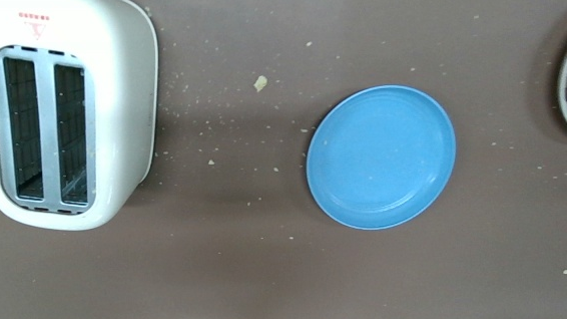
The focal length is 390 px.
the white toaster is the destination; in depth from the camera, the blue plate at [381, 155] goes closer
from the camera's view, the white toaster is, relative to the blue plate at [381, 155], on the left.
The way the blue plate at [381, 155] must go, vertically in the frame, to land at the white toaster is up.
